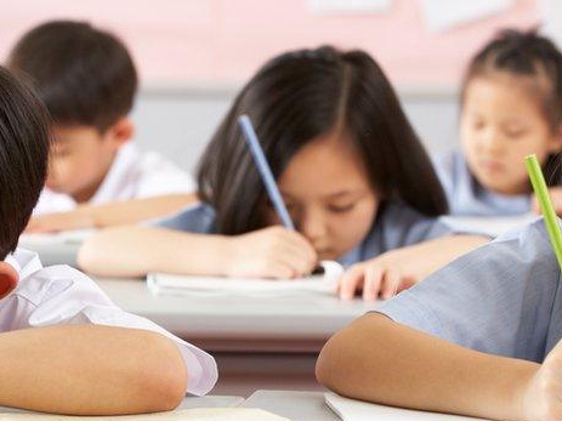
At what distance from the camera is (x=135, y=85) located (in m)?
3.24

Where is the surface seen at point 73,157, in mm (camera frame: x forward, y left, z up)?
(3013, 445, 114)

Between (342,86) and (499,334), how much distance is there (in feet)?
3.44

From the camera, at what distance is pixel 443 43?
161 inches

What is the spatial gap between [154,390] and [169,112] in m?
3.09

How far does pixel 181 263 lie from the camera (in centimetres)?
214

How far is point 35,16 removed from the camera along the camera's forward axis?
13.5ft

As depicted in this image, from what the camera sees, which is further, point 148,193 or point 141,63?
point 141,63

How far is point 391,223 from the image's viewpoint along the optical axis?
2.32 m

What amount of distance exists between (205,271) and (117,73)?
1100 mm

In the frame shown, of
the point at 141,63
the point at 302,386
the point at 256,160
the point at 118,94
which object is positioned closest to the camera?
the point at 302,386

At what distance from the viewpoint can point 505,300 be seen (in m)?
1.29

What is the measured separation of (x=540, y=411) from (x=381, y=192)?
130 cm

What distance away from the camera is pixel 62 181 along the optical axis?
3.01 meters

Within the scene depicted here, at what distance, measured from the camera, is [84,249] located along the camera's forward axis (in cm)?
223

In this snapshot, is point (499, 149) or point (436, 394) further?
point (499, 149)

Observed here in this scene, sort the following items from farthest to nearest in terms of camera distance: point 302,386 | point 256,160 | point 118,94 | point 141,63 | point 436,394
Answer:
point 141,63
point 118,94
point 256,160
point 302,386
point 436,394

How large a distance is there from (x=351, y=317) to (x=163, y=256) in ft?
1.69

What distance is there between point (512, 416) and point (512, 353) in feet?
0.88

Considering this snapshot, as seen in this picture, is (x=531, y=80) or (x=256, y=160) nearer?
(x=256, y=160)

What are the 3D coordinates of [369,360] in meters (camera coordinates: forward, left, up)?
(1.14, -0.07, -0.12)

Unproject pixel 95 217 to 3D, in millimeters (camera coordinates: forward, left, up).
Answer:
(2699, 356, -14)

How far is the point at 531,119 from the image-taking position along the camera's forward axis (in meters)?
3.29
